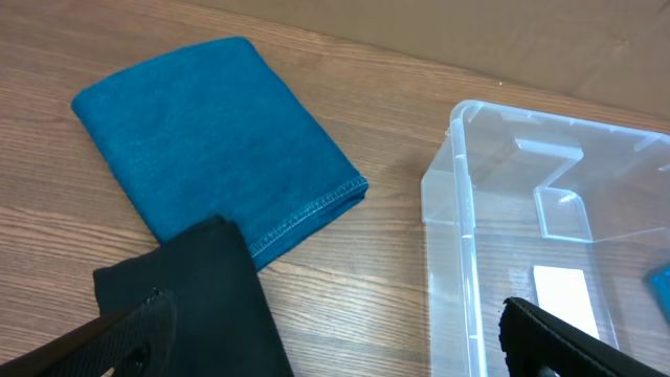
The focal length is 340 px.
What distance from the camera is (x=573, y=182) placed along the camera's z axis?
468 mm

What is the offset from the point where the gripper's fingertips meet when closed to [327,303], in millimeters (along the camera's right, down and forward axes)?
(-10, 94, 286)

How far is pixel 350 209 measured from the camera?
1.423 ft

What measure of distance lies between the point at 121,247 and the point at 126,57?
0.925 feet

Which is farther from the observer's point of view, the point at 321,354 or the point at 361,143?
the point at 361,143

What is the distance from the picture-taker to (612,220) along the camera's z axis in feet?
1.468

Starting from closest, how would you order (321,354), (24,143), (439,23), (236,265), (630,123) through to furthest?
(236,265) → (321,354) → (24,143) → (439,23) → (630,123)

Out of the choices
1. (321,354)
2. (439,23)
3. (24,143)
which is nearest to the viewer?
(321,354)

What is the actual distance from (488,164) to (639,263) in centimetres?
22.8

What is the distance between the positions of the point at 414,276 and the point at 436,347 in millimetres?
80

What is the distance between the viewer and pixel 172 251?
298 millimetres

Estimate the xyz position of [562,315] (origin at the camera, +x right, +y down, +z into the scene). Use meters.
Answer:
(0.278, 0.156, 0.414)

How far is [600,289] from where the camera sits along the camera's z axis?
44.2cm

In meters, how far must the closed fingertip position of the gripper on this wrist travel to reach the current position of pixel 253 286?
0.234

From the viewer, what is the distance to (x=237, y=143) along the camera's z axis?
0.386 meters

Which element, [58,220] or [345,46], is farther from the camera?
[345,46]

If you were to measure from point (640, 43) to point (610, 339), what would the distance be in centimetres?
42.5

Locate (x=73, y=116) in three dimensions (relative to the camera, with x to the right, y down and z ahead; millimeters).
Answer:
(-333, -92, 427)

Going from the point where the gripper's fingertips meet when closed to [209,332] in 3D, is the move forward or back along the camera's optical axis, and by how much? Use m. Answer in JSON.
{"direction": "forward", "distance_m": 0.193}

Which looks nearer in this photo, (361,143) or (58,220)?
(58,220)

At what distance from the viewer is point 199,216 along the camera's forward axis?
0.347 m

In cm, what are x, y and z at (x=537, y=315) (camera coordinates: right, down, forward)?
(4.7, 3.0, 7.9)

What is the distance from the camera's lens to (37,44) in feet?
1.520

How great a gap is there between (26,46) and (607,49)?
2.751ft

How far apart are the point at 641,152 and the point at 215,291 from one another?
19.23 inches

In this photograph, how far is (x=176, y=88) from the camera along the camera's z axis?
1.314 ft

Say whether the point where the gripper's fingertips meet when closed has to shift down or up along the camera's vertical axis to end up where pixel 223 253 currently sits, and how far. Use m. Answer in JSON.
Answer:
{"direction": "down", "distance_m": 0.025}
